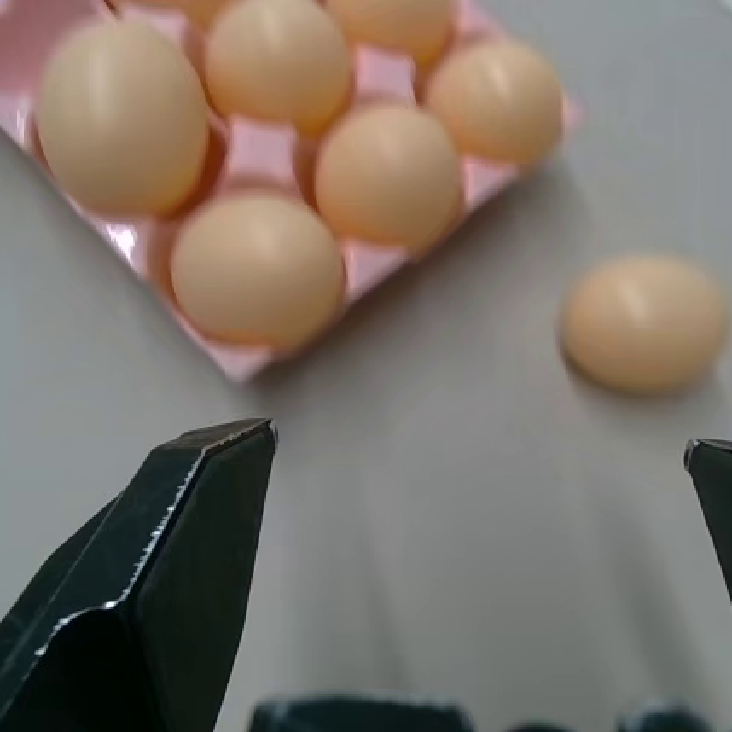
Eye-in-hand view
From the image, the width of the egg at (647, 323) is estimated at 4.6 cm.
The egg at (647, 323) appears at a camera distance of 18.1 cm.
